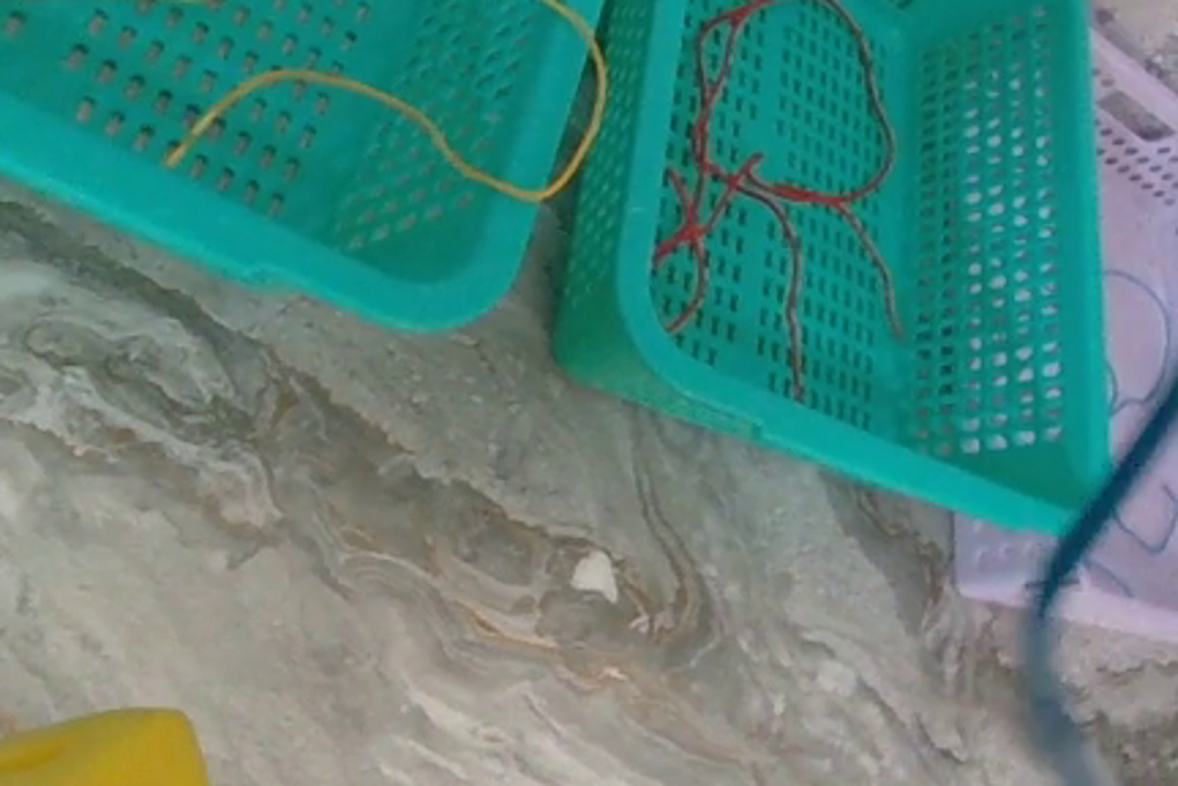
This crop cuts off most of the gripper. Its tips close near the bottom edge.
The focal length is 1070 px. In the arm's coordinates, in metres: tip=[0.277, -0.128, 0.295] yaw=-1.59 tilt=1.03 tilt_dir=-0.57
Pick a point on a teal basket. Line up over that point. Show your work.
Teal basket: at (972, 413)
Going straight down, the gripper lands at: (77, 777)
Offset right in the image ≈ 0.337 m
Offset up in the image ≈ 0.164 m
Image right, in the arm's axes = (cos(yaw), sin(yaw)) = (cos(-1.59), sin(-1.59)) = (-0.019, -1.000)
Image up, in the arm's axes = (-sin(yaw), cos(yaw)) = (1.000, -0.019)
Move = offset right · image right + offset up · image up = 0.337 · (-0.019, -1.000) + 0.164 · (1.000, -0.019) = (0.158, -0.340) m
New position = tip + move = (0.277, -0.128) + (0.158, -0.340) = (0.435, -0.468) m
Distance to move = √(0.158² + (-0.340)²) = 0.375 m
Already lined up (within 0.02 m)? 0.375 ≥ 0.02, so no
